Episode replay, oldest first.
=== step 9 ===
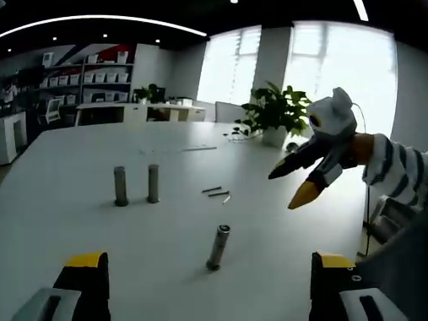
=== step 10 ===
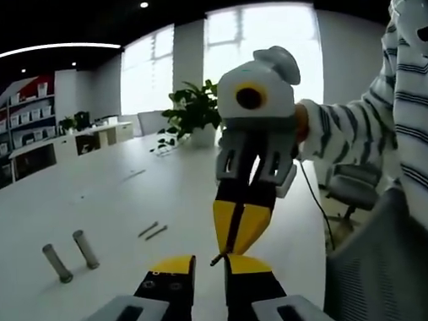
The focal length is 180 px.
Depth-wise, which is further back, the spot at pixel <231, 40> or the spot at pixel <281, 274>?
spot at pixel <231, 40>
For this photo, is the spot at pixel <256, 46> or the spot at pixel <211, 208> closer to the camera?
spot at pixel <211, 208>
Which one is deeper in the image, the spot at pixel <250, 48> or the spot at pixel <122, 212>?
spot at pixel <250, 48>
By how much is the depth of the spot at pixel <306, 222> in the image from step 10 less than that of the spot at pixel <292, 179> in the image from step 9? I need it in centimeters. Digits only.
20.7
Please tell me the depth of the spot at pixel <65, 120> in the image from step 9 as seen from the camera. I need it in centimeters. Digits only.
326.9
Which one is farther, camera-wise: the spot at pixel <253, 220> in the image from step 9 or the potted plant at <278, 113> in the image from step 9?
potted plant at <278, 113> in the image from step 9
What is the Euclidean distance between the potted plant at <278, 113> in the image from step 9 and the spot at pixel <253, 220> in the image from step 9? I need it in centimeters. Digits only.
73.8
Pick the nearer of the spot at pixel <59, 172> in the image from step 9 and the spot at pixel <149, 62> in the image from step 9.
spot at pixel <59, 172> in the image from step 9
